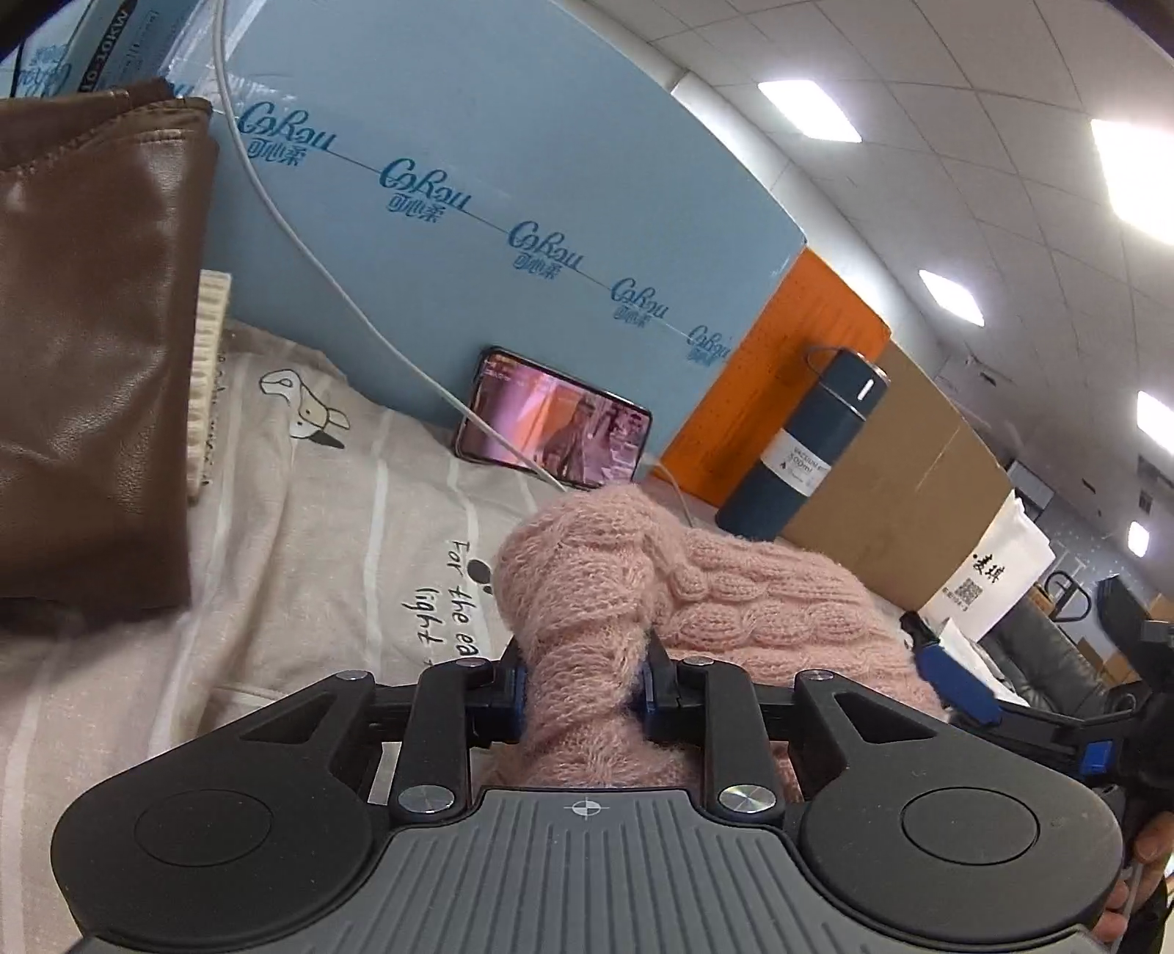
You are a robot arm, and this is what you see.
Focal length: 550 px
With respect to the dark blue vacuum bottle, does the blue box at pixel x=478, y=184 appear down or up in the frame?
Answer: up
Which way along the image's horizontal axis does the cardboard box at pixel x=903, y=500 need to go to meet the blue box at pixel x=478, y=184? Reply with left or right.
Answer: left
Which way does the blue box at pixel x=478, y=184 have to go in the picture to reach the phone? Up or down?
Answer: down
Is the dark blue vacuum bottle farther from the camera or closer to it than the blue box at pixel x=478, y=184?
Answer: farther
